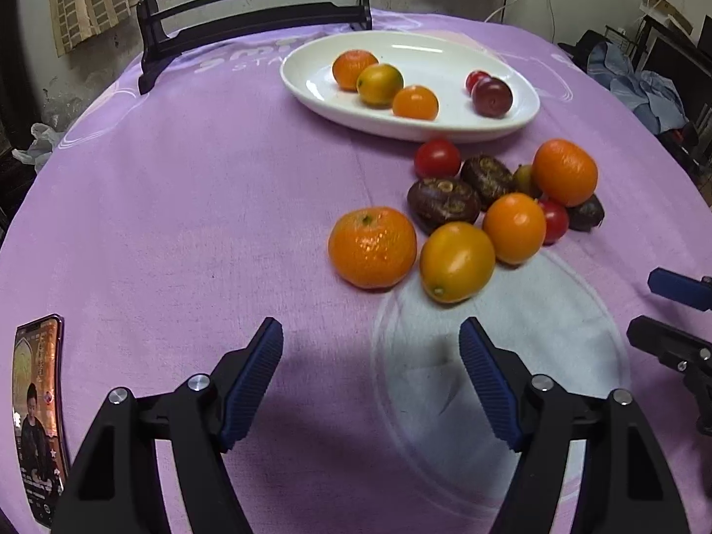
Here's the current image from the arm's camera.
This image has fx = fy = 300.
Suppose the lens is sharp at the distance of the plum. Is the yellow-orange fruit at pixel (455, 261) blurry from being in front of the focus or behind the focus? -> in front of the focus
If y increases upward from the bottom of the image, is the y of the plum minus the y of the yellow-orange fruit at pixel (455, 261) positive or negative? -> positive
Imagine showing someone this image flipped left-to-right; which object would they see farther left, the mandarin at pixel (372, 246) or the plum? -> the plum
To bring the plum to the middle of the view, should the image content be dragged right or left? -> left
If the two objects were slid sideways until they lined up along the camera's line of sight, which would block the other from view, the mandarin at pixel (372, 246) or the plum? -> the mandarin
